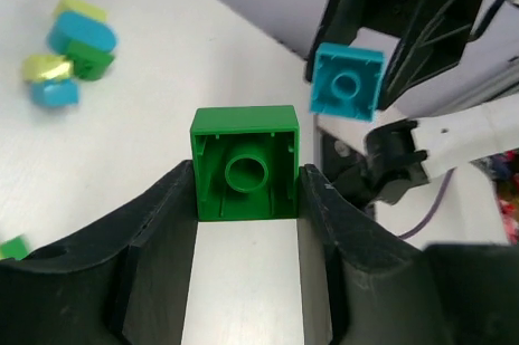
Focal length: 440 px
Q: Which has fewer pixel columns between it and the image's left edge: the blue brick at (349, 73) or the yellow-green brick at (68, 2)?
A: the yellow-green brick
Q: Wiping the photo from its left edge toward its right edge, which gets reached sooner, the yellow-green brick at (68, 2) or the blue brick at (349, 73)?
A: the yellow-green brick
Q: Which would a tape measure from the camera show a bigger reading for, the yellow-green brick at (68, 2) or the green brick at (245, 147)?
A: the yellow-green brick
